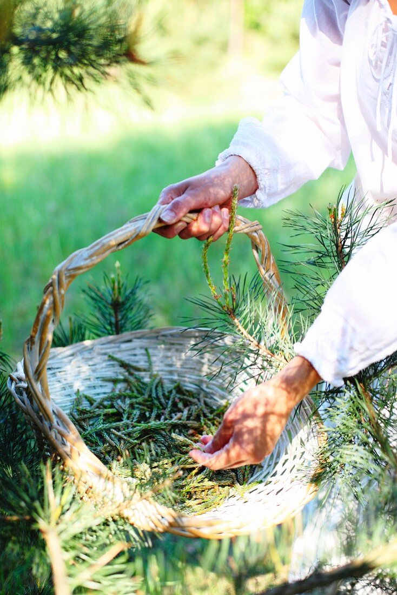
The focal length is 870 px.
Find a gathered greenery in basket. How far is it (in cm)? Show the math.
Pixel: (158, 438)
Edges: (79, 394), (242, 494)
Span in the image = √((242 - 79)² + (494 - 394)²) = 191 px
Physical span ≈ 28.2 cm
Distance = focal length · physical span / span in the image = 870 · 28.2 / 191 = 128.5 cm
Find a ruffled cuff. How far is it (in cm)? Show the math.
Pixel: (251, 157)
Edges: (243, 119), (259, 207)
Span in the image = √((259 - 243)² + (207 - 119)²) = 89 px
Physical span ≈ 12.8 cm
Distance = focal length · physical span / span in the image = 870 · 12.8 / 89 = 125.1 cm
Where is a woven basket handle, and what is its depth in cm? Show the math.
Pixel: (96, 256)
Edges: (25, 342), (260, 226)
Span in the image = √((260 - 25)² + (342 - 226)²) = 262 px
Physical span ≈ 31.1 cm
Distance = focal length · physical span / span in the image = 870 · 31.1 / 262 = 103.3 cm
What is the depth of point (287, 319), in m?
1.179
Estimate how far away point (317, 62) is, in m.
1.265
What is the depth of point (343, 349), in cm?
97.0
